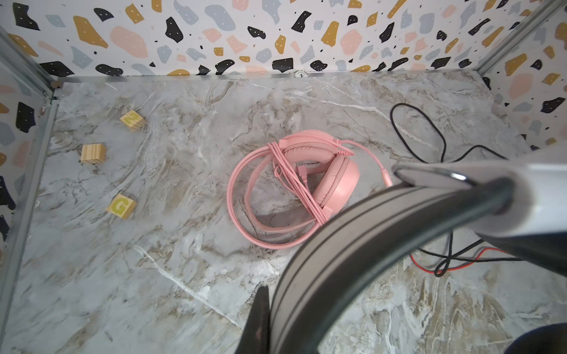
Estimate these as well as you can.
In this image, the depth of pixel (246,339) is roughly 6.7 cm.
Looking through the camera, pixel (138,310) is about 29.3 cm away.
As for pixel (173,14) and pixel (170,248), the farther away is pixel (173,14).
Looking through the camera, pixel (511,78) is about 60.0 cm away.
The depth of pixel (190,276) is 31.8 cm.
The image puts pixel (286,47) at a depth of 48.2 cm.
